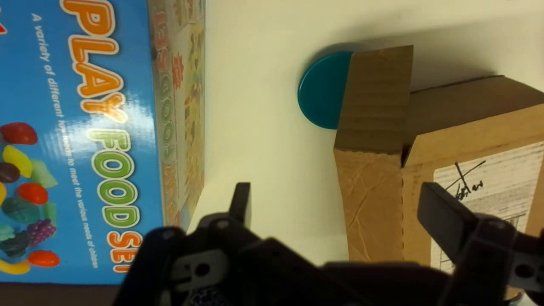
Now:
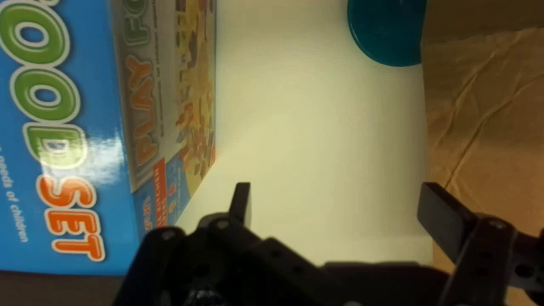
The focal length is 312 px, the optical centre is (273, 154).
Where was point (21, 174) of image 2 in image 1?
[99, 232]
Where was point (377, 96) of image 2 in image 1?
[320, 145]
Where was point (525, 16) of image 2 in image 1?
[381, 146]
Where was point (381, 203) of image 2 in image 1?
[326, 214]
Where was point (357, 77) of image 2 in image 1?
[306, 134]
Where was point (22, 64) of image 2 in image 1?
[107, 179]
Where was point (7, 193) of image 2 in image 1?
[89, 242]
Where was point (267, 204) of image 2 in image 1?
hidden
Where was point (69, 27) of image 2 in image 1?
[136, 161]
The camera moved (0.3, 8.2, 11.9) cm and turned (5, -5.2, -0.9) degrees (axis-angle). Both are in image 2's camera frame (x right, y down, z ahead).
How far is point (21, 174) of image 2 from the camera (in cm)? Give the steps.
Match in image 1: (99, 232)
Lens distortion: small
Corrected for the turn = (99, 232) rotated by (-5, 5.2, 0.9) degrees = (129, 255)
Disparity in x = 129 − 21 = 108 px
Pixels from centre = 129 − 273 = -144 px
Depth = (focal length × move right − pixels from centre × move ahead) ÷ disparity = (312 × 0.3 − (-144) × 11.9) ÷ 108 = (93.6 − (-1713.6)) ÷ 108 = 1807.2 ÷ 108 = 16.7 cm
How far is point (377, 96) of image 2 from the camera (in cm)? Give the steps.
Match in image 1: (320, 145)
Lens distortion: small
Corrected for the turn = (320, 145) rotated by (-5, 5.2, 0.9) degrees = (349, 173)
Disparity in y = 173 − 96 = 77 px
Pixels from centre = 173 − 154 = 19 px
Depth = (focal length × move down − pixels from centre × move ahead) ÷ disparity = (312 × 8.2 − 19 × 11.9) ÷ 77 = (2558.4 − 226.1) ÷ 77 = 2332.3 ÷ 77 = 30.3 cm
